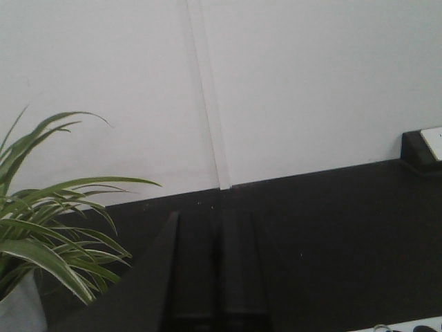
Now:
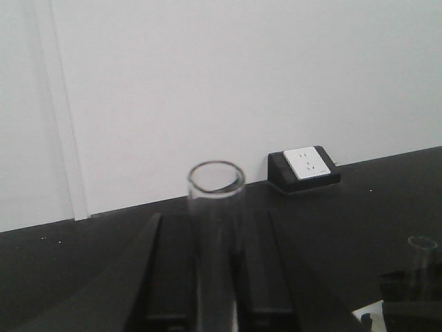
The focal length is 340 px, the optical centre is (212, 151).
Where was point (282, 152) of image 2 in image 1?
[418, 131]
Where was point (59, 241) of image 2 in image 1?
[211, 207]
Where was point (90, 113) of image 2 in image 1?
[232, 101]
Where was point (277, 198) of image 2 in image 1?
[411, 179]
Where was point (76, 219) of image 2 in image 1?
[221, 189]
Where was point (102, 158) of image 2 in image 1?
[241, 138]
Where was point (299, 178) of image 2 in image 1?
[437, 159]
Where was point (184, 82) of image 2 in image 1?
[316, 67]
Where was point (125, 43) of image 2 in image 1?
[262, 37]
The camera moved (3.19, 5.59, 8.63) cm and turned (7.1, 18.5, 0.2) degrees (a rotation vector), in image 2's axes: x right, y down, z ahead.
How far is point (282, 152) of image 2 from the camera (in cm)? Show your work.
Match in image 1: (418, 131)
Lens distortion: small
With the camera's turn undone = (418, 131) rotated by (-7.1, -18.5, -0.2) degrees = (289, 173)
Parallax in y = 173 - 152 = 21 px
Pixels from centre = 173 - 151 = 22 px
Depth = (focal length * move down - pixels from centre * move ahead) / parallax = (340 * 5.59 - 22 * 8.63) / 21 = (1900.6 - 189.86) / 21 = 1710.74 / 21 = 81.5 cm
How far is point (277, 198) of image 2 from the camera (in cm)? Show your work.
Match in image 1: (411, 179)
Lens distortion: small
With the camera's turn undone = (411, 179) rotated by (-7.1, -18.5, -0.2) degrees = (285, 216)
Parallax in y = 216 - 198 = 18 px
Pixels from centre = 216 - 151 = 65 px
Depth = (focal length * move down - pixels from centre * move ahead) / parallax = (340 * 5.59 - 65 * 8.63) / 18 = (1900.6 - 560.95) / 18 = 1339.65 / 18 = 74.4 cm
